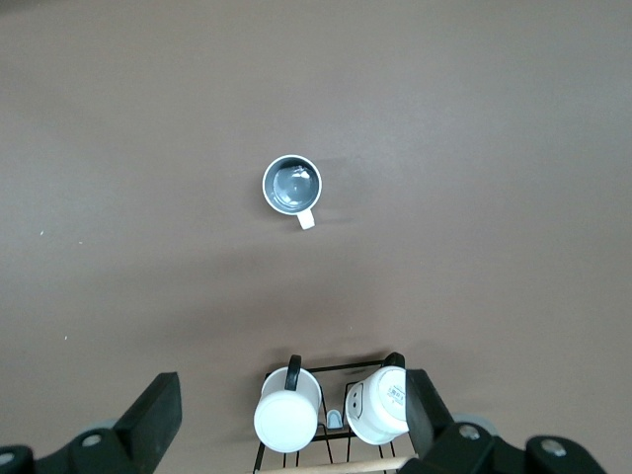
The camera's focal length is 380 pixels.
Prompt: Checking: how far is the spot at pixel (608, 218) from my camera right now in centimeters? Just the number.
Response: 62.3

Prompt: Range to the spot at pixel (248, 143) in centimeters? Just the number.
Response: 61.5

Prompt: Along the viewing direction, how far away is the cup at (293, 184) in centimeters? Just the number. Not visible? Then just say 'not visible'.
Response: 61.3

